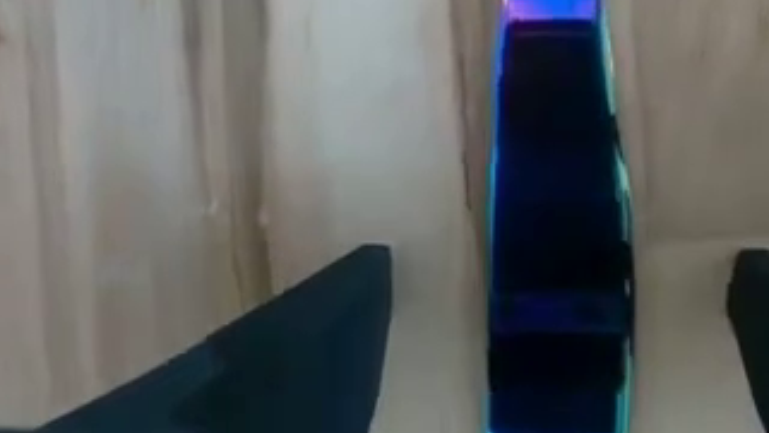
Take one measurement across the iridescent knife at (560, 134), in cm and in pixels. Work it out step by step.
Real size ≈ 1.6 cm
Endpoints: (497, 134), (617, 135)
Size in pixels = √((617 − 497)² + (135 − 134)²) = 120 px
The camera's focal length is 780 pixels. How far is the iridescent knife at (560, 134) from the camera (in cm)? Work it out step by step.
Depth = focal length × real size ÷ size in pixels = 780 × 1.6 ÷ 120 = 10.4 cm
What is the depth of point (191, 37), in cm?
10.5
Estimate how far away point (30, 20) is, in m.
0.11
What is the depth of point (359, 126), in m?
0.10
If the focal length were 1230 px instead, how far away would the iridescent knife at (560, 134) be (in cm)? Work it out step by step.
Depth = focal length × real size ÷ size in pixels = 1230 × 1.6 ÷ 120 = 16.4 cm
